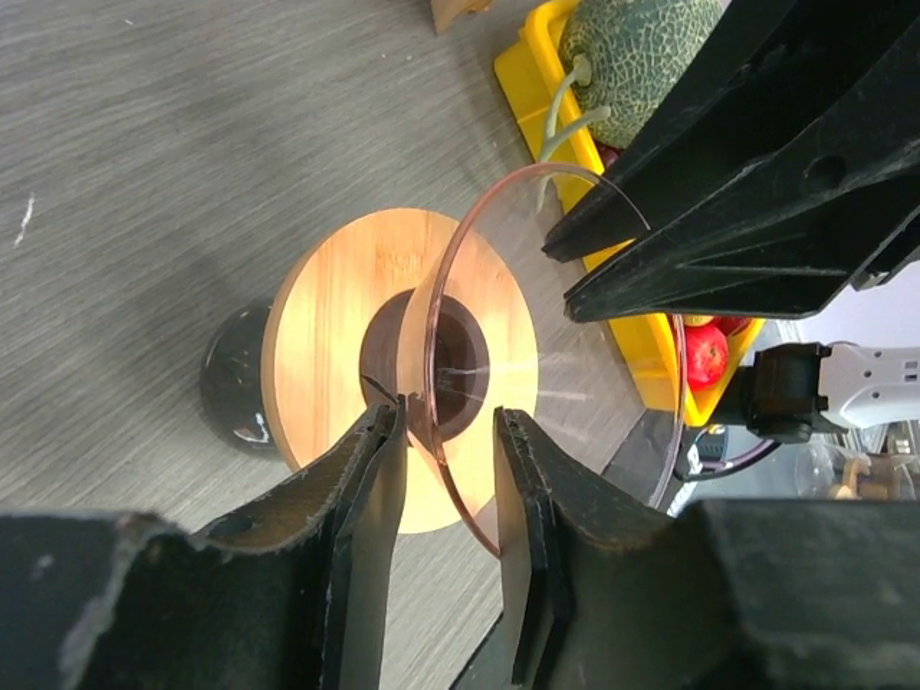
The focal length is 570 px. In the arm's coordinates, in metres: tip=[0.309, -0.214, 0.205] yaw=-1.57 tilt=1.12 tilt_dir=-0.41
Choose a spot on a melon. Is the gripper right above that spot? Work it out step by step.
Melon: at (640, 43)
Spot straight below the gripper: (222, 409)
Error right in the image ≈ 0.209 m
Error up in the image ≈ 0.229 m
Image right, in the arm's axes = (cos(yaw), sin(yaw)) = (cos(-1.57), sin(-1.57)) = (0.001, -1.000)
Image up, in the arm's axes = (-sin(yaw), cos(yaw)) = (1.000, 0.001)
Move = error right × image right + error up × image up = 0.209 × (0.001, -1.000) + 0.229 × (1.000, 0.001) = (0.229, -0.209) m
New position = tip + move = (0.309, -0.214) + (0.229, -0.209) = (0.538, -0.423) m
Distance to move = √(0.229² + (-0.209)²) = 0.310 m
Lined up (within 0.02 m)? 0.310 ≥ 0.02, so no
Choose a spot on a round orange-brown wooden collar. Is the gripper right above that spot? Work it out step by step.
Round orange-brown wooden collar: at (381, 255)
Spot straight below the gripper: (222, 409)
Error right in the image ≈ 0.009 m
Error up in the image ≈ 0.055 m
Image right, in the arm's axes = (cos(yaw), sin(yaw)) = (cos(-1.57), sin(-1.57)) = (0.001, -1.000)
Image up, in the arm's axes = (-sin(yaw), cos(yaw)) = (1.000, 0.001)
Move = error right × image right + error up × image up = 0.009 × (0.001, -1.000) + 0.055 × (1.000, 0.001) = (0.055, -0.009) m
New position = tip + move = (0.309, -0.214) + (0.055, -0.009) = (0.364, -0.223) m
Distance to move = √(0.055² + (-0.009)²) = 0.056 m
Lined up (within 0.02 m)? 0.056 ≥ 0.02, so no
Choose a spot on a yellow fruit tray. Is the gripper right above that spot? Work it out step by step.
Yellow fruit tray: at (528, 68)
Spot straight below the gripper: (222, 409)
Error right in the image ≈ 0.196 m
Error up in the image ≈ 0.248 m
Image right, in the arm's axes = (cos(yaw), sin(yaw)) = (cos(-1.57), sin(-1.57)) = (0.001, -1.000)
Image up, in the arm's axes = (-sin(yaw), cos(yaw)) = (1.000, 0.001)
Move = error right × image right + error up × image up = 0.196 × (0.001, -1.000) + 0.248 × (1.000, 0.001) = (0.248, -0.196) m
New position = tip + move = (0.309, -0.214) + (0.248, -0.196) = (0.557, -0.410) m
Distance to move = √(0.248² + (-0.196)²) = 0.316 m
Lined up (within 0.02 m)? 0.316 ≥ 0.02, so no
